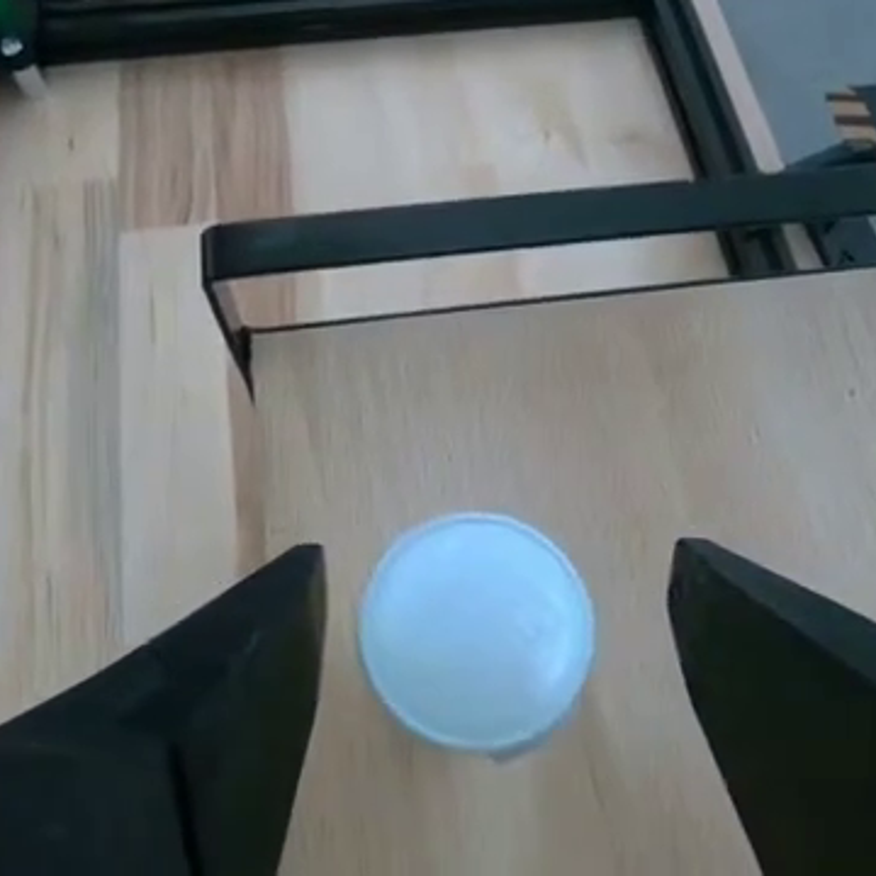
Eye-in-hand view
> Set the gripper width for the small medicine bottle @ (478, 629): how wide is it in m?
0.03
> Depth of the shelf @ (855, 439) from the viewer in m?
0.16
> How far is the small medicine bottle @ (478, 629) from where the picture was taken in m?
0.09
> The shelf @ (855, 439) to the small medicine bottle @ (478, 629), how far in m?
0.11
